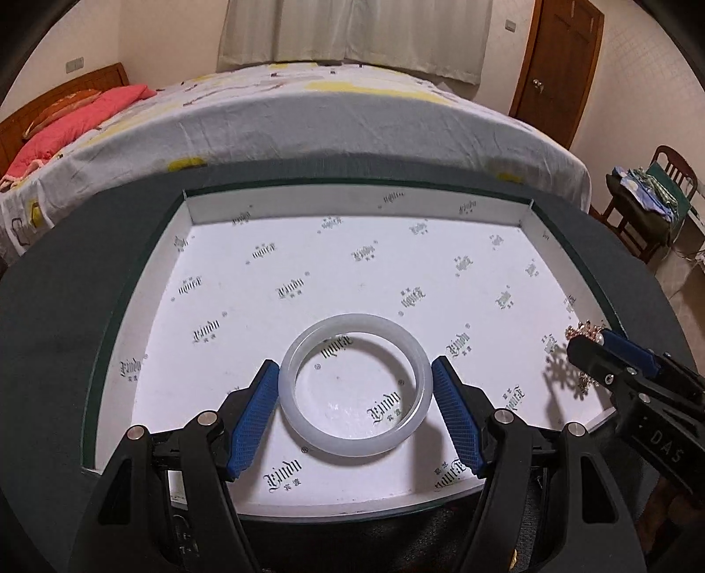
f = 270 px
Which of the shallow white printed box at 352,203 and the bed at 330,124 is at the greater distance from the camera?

bed

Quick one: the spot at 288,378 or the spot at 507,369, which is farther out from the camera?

spot at 507,369

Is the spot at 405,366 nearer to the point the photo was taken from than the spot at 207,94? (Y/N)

Y

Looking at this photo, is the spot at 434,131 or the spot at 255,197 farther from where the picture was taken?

spot at 434,131

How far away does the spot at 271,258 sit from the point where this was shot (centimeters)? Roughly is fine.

18

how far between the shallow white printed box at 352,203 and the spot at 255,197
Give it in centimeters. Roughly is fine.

8

